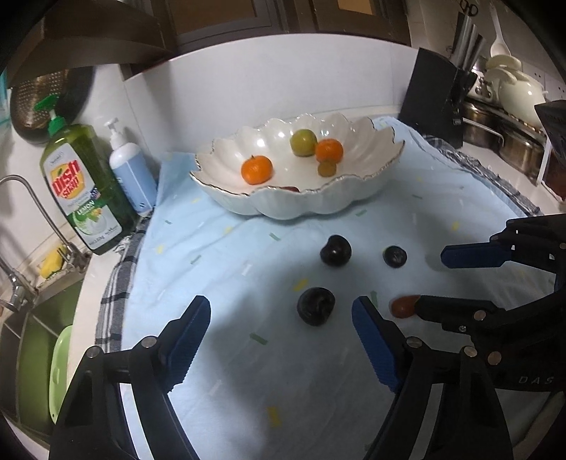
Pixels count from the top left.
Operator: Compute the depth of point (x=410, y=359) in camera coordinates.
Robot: 6 cm.
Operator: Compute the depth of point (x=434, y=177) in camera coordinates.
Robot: 27 cm.
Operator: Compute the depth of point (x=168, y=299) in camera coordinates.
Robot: 19 cm.
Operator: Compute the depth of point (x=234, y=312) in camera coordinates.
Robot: 18 cm.
